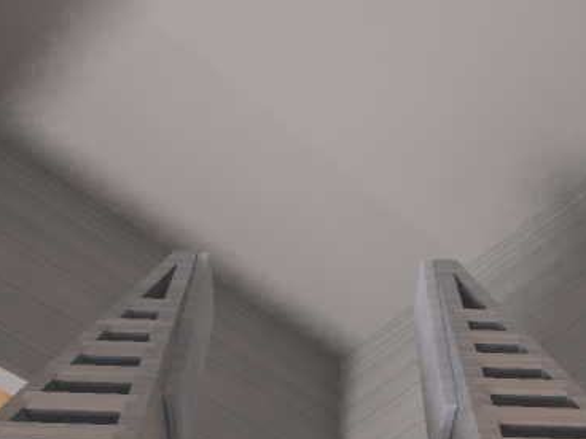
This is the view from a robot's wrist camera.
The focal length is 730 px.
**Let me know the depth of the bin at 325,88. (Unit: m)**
approx. 0.211 m

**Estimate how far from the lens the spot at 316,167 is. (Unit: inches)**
approx. 9.0 in

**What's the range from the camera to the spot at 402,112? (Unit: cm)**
approx. 21.5 cm

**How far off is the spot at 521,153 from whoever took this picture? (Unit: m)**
approx. 0.221 m

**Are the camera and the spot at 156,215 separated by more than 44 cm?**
no

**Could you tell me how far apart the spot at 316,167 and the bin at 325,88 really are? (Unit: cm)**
approx. 2.8 cm

